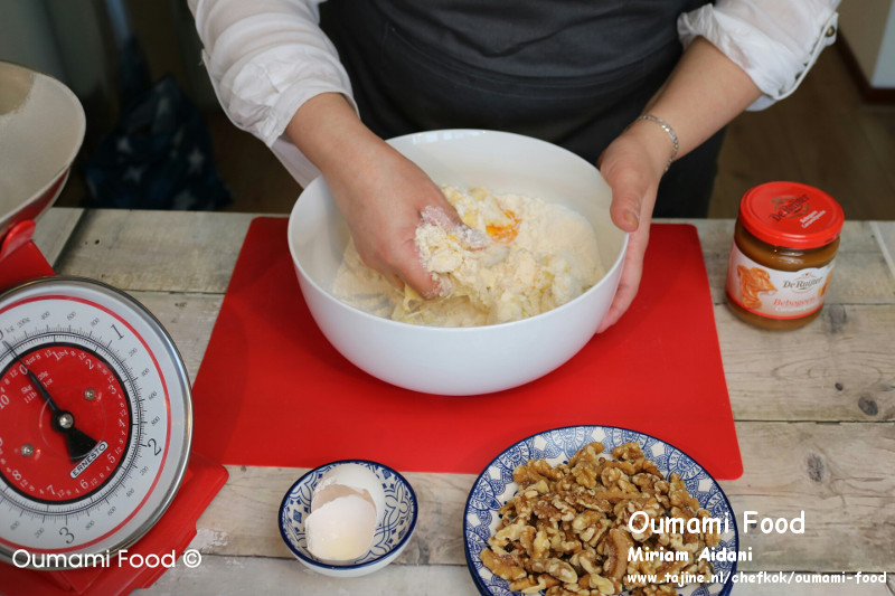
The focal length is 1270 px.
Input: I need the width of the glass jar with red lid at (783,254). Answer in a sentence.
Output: The span of the glass jar with red lid at (783,254) from edge to edge is 7.2 cm.
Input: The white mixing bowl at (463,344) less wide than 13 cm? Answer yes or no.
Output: No.
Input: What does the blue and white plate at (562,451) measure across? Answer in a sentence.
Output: For the blue and white plate at (562,451), the width is 16.1 cm.
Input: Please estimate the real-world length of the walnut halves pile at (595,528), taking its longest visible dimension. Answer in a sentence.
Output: The longest measurement of the walnut halves pile at (595,528) is around 13.4 cm.
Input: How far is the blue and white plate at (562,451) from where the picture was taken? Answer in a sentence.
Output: The distance from the camera to the blue and white plate at (562,451) is 82.7 cm.
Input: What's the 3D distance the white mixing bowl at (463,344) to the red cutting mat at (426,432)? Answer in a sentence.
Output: The distance of the white mixing bowl at (463,344) from the red cutting mat at (426,432) is about 9.2 cm.
